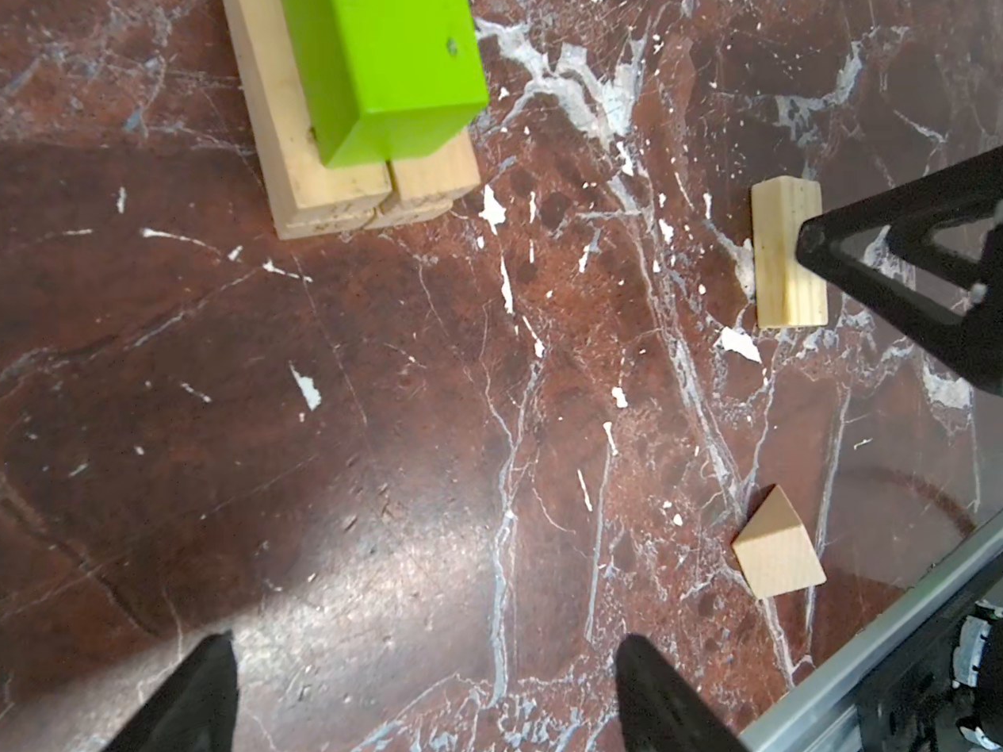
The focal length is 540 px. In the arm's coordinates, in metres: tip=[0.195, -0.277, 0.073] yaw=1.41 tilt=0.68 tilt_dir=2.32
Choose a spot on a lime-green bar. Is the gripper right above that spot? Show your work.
Lime-green bar: at (374, 22)
Where the gripper would land: (323, 568)
Offset right in the picture ≈ -0.010 m (measured in the arm's xy plane; from this camera angle, the point appears right of the landing spot)
Offset up in the picture ≈ 0.110 m
Picture right, in the arm's axes = (cos(yaw), sin(yaw)) = (cos(1.41), sin(1.41)) = (0.160, 0.987)
Picture up, in the arm's axes = (-sin(yaw), cos(yaw)) = (-0.987, 0.160)
Move = offset right * picture right + offset up * picture up = -0.010 * (0.160, 0.987) + 0.110 * (-0.987, 0.160) = (-0.110, 0.008) m
New position = tip + move = (0.195, -0.277) + (-0.110, 0.008) = (0.085, -0.269) m
Length of the move = sqrt((-0.110)^2 + 0.008^2) = 0.110 m
Lined up (within 0.02 m)? 0.110 >= 0.02, so no
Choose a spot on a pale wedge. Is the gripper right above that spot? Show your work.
Pale wedge: at (777, 558)
Where the gripper would land: (323, 568)
Offset right in the picture ≈ 0.190 m
Offset up in the picture ≈ -0.018 m
Picture right, in the arm's axes = (cos(yaw), sin(yaw)) = (cos(1.41), sin(1.41)) = (0.160, 0.987)
Picture up, in the arm's axes = (-sin(yaw), cos(yaw)) = (-0.987, 0.160)
Move = offset right * picture right + offset up * picture up = 0.190 * (0.160, 0.987) + (-0.018) * (-0.987, 0.160) = (0.048, 0.185) m
New position = tip + move = (0.195, -0.277) + (0.048, 0.185) = (0.243, -0.092) m
Length of the move = sqrt(0.048^2 + 0.185^2) = 0.191 m
Lined up (within 0.02 m)? 0.191 >= 0.02, so no
